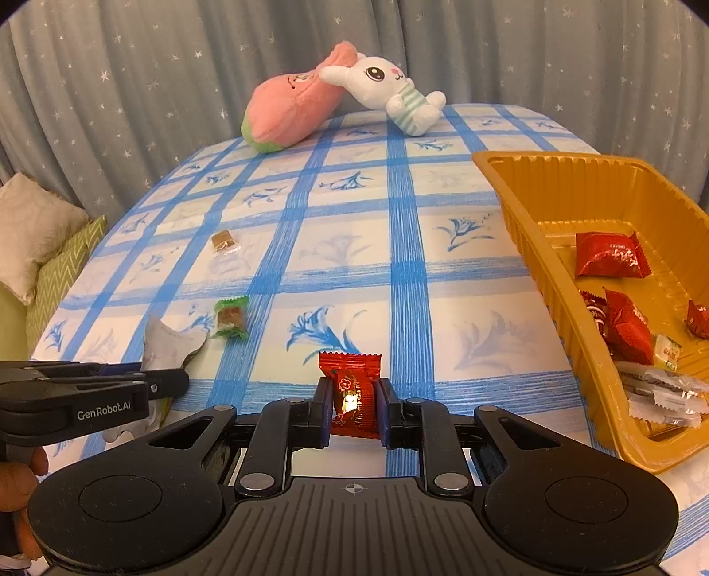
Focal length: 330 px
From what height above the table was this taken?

The camera is at 0.172 m.

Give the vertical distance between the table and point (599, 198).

It's 0.026 m up.

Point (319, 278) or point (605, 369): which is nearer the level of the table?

Point (319, 278) is lower.

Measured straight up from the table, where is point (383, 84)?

Its height is 0.091 m.

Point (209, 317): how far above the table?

It's 0.000 m up.

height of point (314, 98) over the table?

It's 0.079 m up.

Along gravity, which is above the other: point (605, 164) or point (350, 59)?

Point (350, 59) is higher.

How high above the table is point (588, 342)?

It's 0.064 m up.

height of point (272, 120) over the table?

It's 0.069 m up.

